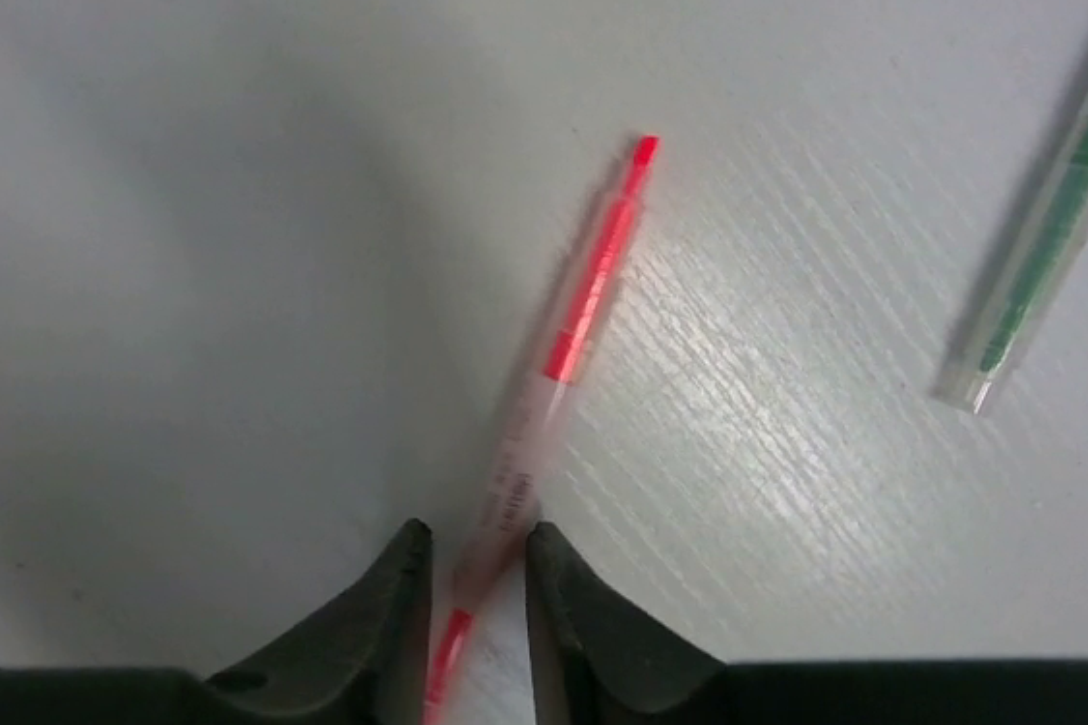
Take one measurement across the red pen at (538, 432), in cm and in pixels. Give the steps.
Actual size ≈ 1.0 cm
Edge pixels: (509, 422), (560, 440)
Size in pixels = √((560 − 509)² + (440 − 422)²) = 54 px
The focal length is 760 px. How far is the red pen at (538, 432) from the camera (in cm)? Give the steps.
Depth = focal length × actual size / size in pixels = 760 × 1.0 / 54 = 14.1 cm
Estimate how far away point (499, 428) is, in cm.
14.5
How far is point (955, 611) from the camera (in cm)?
15.3
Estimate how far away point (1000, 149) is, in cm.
13.3
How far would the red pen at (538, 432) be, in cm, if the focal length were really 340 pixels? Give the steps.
Depth = focal length × actual size / size in pixels = 340 × 1.0 / 54 = 6.3 cm
